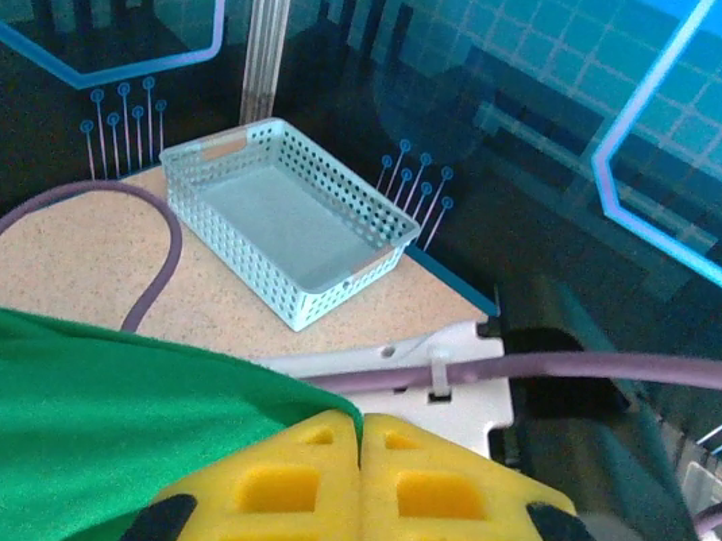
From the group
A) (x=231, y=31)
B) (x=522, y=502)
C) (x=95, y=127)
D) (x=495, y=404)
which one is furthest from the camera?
(x=231, y=31)

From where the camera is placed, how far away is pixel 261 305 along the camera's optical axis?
0.638 metres

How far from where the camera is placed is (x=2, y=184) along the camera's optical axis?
612mm

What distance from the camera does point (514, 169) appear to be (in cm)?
64.0

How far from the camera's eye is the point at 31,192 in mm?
650

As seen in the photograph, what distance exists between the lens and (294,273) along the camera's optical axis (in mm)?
681

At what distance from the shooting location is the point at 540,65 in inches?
22.26

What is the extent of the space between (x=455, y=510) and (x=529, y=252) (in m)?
0.643

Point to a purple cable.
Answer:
[87, 186]

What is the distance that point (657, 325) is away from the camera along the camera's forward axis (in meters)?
0.615

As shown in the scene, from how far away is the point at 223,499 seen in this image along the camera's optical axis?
64mm

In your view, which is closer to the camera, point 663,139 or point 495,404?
point 495,404

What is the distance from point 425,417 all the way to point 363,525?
0.123 meters

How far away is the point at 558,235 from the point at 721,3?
28.2 cm

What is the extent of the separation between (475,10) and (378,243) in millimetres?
318

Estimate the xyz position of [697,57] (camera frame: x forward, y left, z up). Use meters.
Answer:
(0.476, -0.310, 0.196)

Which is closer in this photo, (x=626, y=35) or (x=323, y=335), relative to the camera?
(x=626, y=35)

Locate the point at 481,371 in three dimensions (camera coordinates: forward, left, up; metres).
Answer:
(0.180, -0.041, -0.034)
